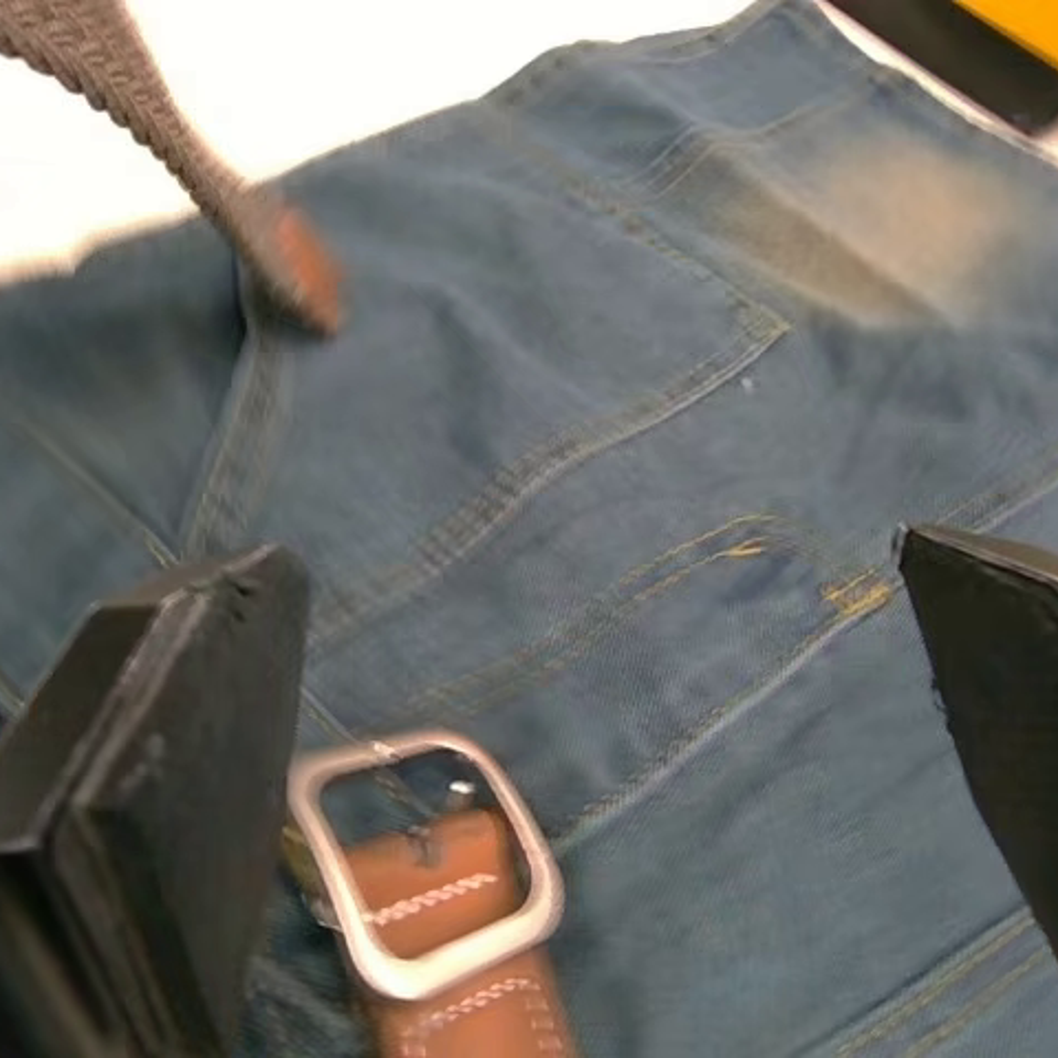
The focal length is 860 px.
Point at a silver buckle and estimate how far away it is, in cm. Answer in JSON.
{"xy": [404, 979], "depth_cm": 14.8}
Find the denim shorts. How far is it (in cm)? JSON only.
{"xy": [713, 309], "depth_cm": 29.9}
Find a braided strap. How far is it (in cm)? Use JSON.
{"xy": [80, 42], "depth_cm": 15.5}
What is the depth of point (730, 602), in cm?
23.4
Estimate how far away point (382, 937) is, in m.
0.15
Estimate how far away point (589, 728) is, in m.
0.21
